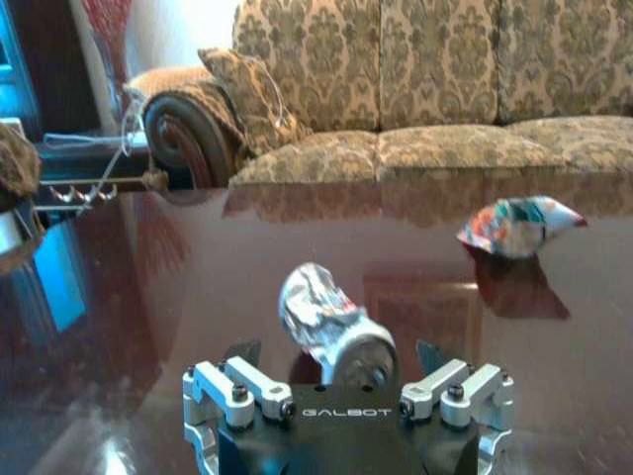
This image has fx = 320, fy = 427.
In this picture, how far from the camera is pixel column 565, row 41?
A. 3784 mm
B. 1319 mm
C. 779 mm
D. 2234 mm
B. 1319 mm
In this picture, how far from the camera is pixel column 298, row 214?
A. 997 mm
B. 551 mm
B. 551 mm
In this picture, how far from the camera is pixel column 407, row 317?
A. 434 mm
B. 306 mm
B. 306 mm
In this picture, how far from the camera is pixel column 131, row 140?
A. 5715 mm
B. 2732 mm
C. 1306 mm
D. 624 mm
C. 1306 mm
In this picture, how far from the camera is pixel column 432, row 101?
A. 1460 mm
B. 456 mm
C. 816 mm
A. 1460 mm
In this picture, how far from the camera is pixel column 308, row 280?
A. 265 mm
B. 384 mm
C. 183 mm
A. 265 mm
